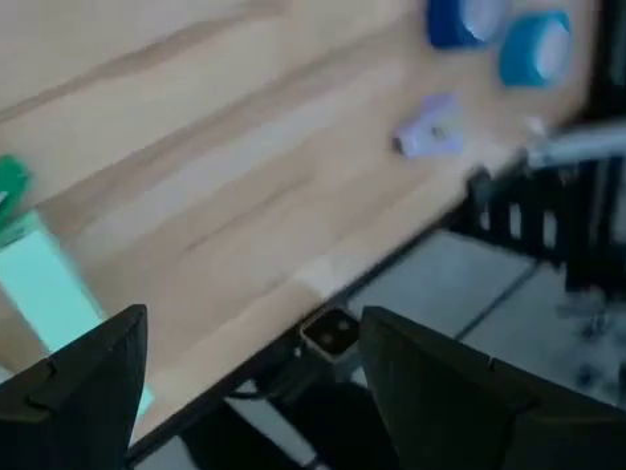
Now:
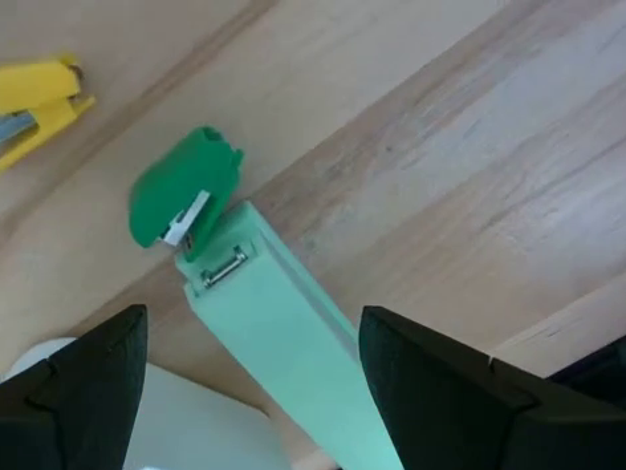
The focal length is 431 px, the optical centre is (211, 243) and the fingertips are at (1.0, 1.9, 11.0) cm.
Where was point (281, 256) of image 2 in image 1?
[50, 238]
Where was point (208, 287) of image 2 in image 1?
[1, 247]
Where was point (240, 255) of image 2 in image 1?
[23, 232]
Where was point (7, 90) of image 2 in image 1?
out of view
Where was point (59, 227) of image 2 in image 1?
out of view
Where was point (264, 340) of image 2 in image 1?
[34, 286]
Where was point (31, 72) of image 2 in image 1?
out of view
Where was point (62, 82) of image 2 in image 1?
out of view
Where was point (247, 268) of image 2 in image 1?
[26, 237]
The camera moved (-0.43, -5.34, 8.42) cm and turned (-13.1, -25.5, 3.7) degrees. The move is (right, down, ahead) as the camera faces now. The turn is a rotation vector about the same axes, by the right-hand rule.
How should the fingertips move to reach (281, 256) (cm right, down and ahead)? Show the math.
In image 1: (50, 238)
Lens distortion: small
With the camera's turn undone = (50, 238) rotated by (13.1, 25.5, -3.7) degrees = (245, 143)
Parallax in y = 143 - 256 = -113 px
Pixels from centre = 143 - 243 = -100 px
Depth = (focal length * move down - pixels from centre * move ahead) / parallax = (431 * (-5.34) - (-100) * 8.42) / (-113) = (-2301.54 - (-842)) / (-113) = -1459.54 / (-113) = 12.9 cm
Right of the camera = (x - centre x) * depth / focal length = (281 - 211) * 12.9 / 431 = 2.1 cm
Down from the camera = (y - centre y) * depth / focal length = (256 - 243) * 12.9 / 431 = 0.4 cm
Offset = (right, down, depth) - fingertips = (2.1, 0.4, 12.9) - (1.0, 1.9, 11.0) = (1.1, -1.5, 1.9) cm
Between the fingers? no
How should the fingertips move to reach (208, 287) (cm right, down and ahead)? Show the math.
In image 1: (1, 247)
Lens distortion: small
With the camera's turn undone = (1, 247) rotated by (13.1, 25.5, -3.7) degrees = (204, 157)
Parallax in y = 157 - 287 = -130 px
Pixels from centre = 157 - 243 = -86 px
Depth = (focal length * move down - pixels from centre * move ahead) / parallax = (431 * (-5.34) - (-86) * 8.42) / (-130) = (-2301.54 - (-724.12)) / (-130) = -1577.42 / (-130) = 12.1 cm
Right of the camera = (x - centre x) * depth / focal length = (208 - 211) * 12.1 / 431 = -0.1 cm
Down from the camera = (y - centre y) * depth / focal length = (287 - 243) * 12.1 / 431 = 1.2 cm
Offset = (right, down, depth) - fingertips = (-0.1, 1.2, 12.1) - (1.0, 1.9, 11.0) = (-1.1, -0.7, 1.1) cm
Between the fingers? maybe
